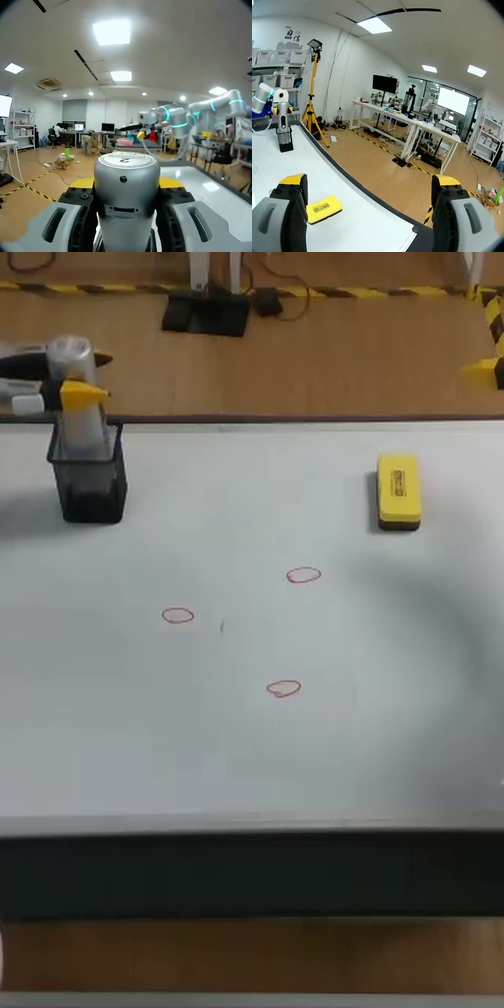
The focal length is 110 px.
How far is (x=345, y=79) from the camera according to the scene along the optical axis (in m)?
2.759

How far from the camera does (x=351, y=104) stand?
3213 mm

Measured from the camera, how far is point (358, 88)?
322.6 cm

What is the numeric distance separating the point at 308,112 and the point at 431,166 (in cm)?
247.0

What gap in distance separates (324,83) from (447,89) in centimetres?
267.7

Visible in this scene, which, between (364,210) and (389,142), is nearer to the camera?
(364,210)

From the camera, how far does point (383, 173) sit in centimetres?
152.9

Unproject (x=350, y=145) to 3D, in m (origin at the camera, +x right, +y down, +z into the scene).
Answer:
(-0.536, 0.367, 2.053)

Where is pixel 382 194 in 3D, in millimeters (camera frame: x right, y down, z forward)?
(61, 814, 1152)

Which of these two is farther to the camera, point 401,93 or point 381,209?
point 401,93

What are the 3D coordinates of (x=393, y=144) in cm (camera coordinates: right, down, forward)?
(35.1, 42.0, 254.5)

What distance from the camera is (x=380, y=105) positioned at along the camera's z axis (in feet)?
8.438

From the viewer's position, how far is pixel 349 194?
11.63 inches

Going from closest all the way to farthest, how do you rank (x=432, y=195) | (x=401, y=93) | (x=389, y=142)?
(x=432, y=195), (x=389, y=142), (x=401, y=93)

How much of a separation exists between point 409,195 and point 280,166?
4.590 feet

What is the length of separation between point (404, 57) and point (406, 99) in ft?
5.583

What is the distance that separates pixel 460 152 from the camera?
2797 millimetres

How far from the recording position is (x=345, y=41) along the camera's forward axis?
224.8 cm

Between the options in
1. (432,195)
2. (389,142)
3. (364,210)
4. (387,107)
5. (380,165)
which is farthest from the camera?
(389,142)

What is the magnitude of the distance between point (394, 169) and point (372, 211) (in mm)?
1509

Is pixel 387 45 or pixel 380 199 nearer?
pixel 380 199

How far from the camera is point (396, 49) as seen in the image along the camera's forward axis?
120.46 inches

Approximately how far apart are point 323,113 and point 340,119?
56.3cm
